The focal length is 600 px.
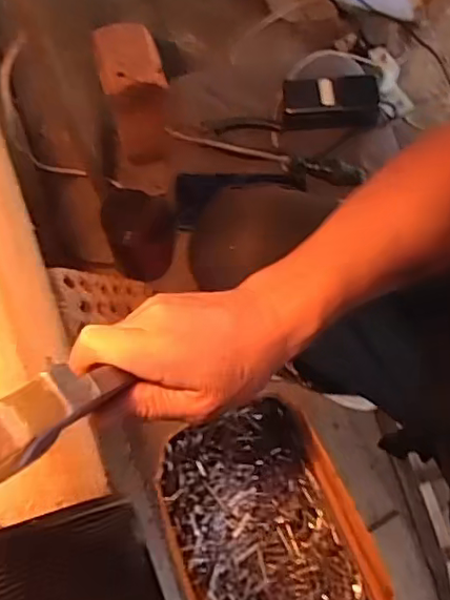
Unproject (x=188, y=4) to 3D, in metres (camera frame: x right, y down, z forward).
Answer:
(-0.073, -0.582, 1.135)

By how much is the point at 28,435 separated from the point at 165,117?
658 millimetres

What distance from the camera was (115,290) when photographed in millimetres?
816

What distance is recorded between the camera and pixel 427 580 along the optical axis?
0.846 metres

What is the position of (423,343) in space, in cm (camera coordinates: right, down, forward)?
(16.5, 3.5, 49.8)

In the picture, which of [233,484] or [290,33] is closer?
[233,484]

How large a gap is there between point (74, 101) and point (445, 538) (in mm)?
908

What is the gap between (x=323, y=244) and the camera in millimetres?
412

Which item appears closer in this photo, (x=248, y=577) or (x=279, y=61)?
(x=248, y=577)

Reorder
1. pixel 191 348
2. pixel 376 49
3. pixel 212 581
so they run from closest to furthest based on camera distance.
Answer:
pixel 191 348
pixel 212 581
pixel 376 49

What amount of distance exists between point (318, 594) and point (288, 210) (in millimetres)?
292

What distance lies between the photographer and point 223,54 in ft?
3.541

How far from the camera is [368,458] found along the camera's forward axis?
0.885 metres

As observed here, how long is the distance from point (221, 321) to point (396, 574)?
63.3 centimetres

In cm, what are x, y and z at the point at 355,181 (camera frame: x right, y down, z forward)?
(16.7, -15.2, 74.8)

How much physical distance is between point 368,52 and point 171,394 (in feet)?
2.708

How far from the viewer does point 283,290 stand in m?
0.402

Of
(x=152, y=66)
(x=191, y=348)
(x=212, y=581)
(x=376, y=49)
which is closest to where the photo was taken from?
(x=191, y=348)

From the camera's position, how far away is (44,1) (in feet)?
3.704

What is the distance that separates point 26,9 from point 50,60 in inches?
7.34

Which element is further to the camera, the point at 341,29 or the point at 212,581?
the point at 341,29

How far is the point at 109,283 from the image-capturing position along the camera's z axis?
2.656 feet

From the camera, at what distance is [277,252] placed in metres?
0.517
